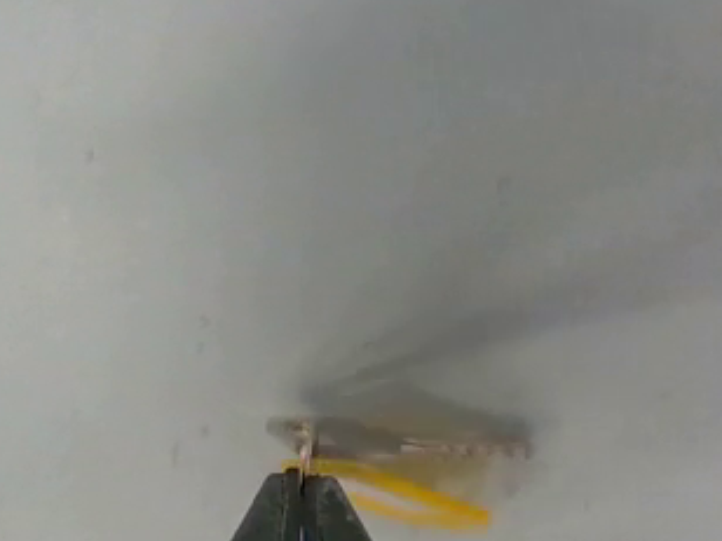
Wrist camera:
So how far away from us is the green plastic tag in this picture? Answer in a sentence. I can't find the green plastic tag in this picture.
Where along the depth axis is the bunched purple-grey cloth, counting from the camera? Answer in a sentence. I can't tell, because I don't see any bunched purple-grey cloth.
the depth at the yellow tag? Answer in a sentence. It's 18cm away.
